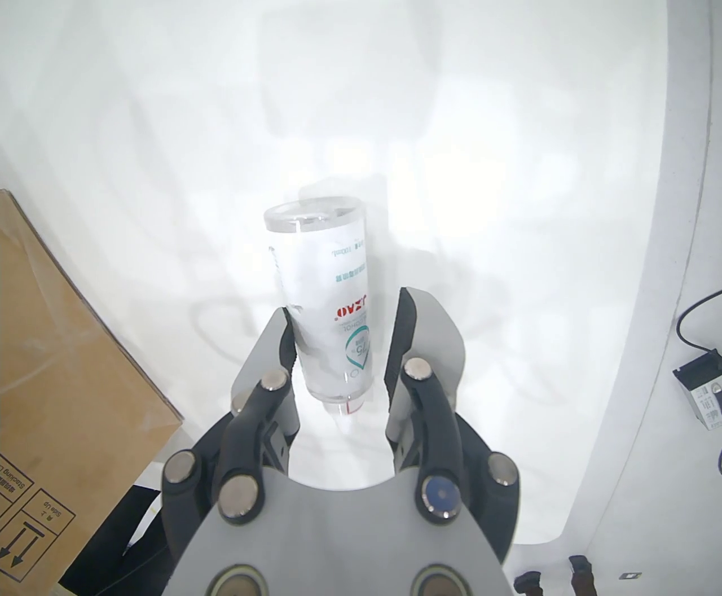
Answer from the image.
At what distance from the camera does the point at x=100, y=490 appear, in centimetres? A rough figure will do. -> 20 centimetres
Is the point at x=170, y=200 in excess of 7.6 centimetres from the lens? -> yes
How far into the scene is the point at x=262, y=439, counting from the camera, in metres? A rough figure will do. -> 0.07 metres
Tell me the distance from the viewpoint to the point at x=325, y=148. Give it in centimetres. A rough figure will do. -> 12 centimetres
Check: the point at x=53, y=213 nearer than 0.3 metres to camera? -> yes
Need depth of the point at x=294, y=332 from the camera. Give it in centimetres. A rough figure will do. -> 11 centimetres
